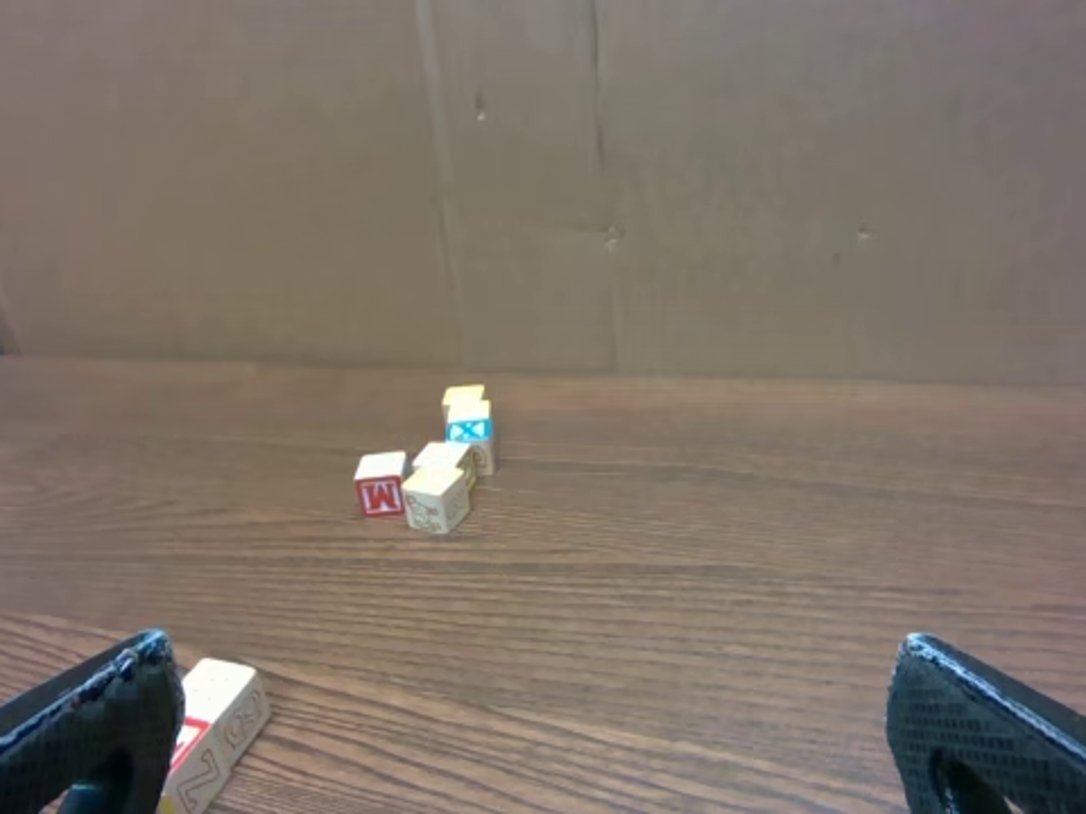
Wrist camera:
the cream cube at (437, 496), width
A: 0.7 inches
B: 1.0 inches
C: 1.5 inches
C

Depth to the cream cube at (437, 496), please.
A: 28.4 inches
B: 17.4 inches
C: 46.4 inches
B

